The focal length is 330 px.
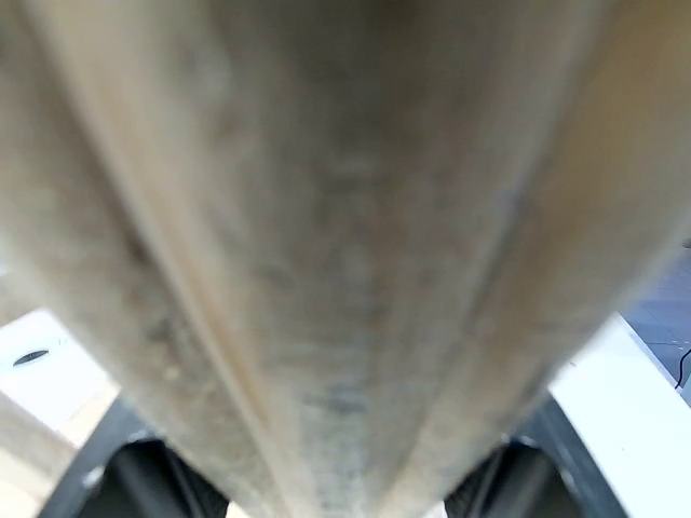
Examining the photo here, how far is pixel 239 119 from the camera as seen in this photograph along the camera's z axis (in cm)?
3.6

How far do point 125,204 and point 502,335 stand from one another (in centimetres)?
5.1

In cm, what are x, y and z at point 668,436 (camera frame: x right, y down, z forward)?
(20.0, 9.9, 19.9)

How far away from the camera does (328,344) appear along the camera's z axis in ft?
0.147

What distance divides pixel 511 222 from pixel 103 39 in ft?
0.166

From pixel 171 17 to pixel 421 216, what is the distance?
0.034 metres

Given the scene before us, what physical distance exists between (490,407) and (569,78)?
0.044 m

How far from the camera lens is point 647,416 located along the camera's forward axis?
21.4 cm

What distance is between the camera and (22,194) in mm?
40

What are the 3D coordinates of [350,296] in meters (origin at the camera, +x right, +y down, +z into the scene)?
(0.001, 0.003, 0.042)

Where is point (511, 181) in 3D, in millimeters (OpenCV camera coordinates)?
(19, -11, 38)

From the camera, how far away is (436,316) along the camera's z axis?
0.142 feet

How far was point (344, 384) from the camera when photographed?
0.156ft

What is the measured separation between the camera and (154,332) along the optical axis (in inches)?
1.80

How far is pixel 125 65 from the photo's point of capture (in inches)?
1.42

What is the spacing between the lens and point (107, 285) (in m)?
0.043
